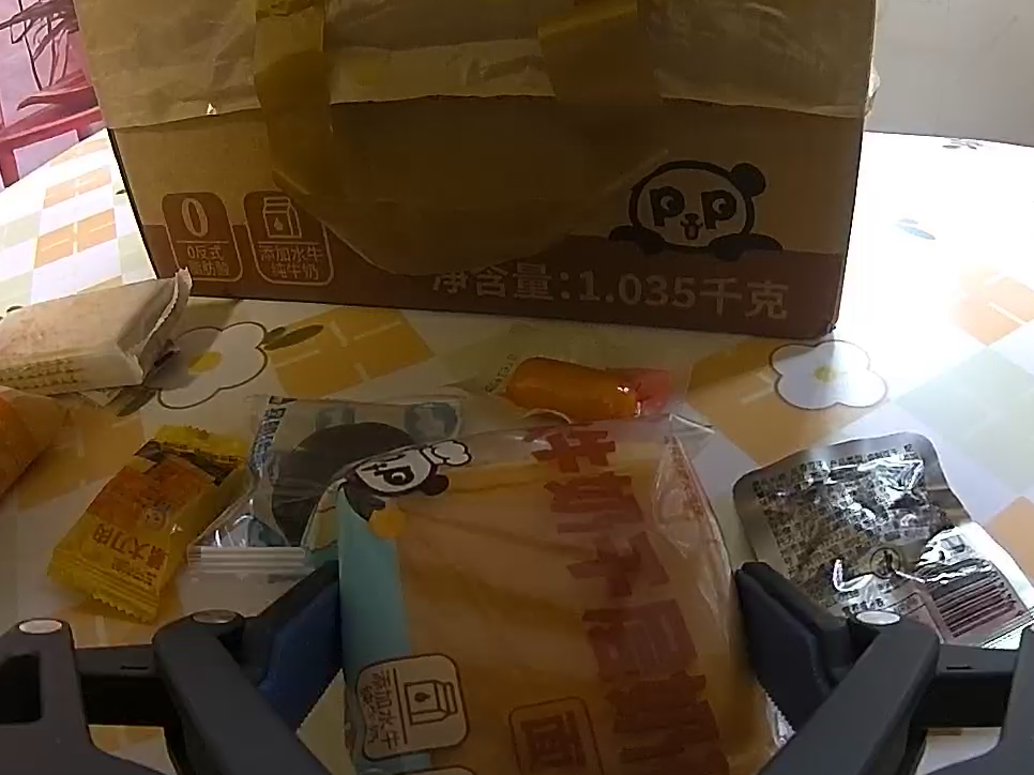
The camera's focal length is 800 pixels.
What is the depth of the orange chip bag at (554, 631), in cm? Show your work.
True size ~ 6.3 cm
Opposite edges: (344, 668), (736, 600)
Size in pixels = sqrt((736 - 344)**2 + (668 - 600)**2) = 398 px
Depth = focal length * true size / size in pixels = 800 * 6.3 / 398 = 12.7 cm
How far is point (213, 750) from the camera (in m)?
0.062
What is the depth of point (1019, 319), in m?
0.270
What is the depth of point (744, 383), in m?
0.253
